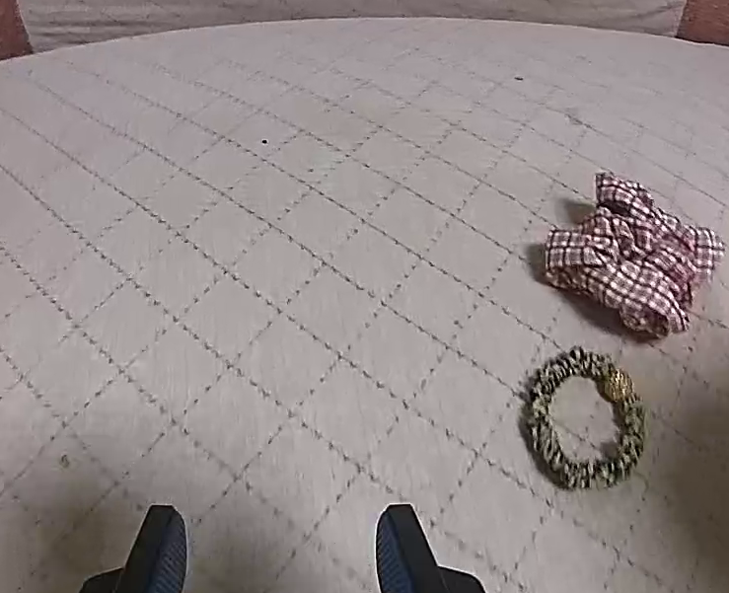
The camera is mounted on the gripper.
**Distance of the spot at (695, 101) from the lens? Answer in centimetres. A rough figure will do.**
42

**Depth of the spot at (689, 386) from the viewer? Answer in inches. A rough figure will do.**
10

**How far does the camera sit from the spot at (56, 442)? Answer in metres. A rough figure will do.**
0.21

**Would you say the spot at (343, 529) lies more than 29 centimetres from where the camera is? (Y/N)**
N

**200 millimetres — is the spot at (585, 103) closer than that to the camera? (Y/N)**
N

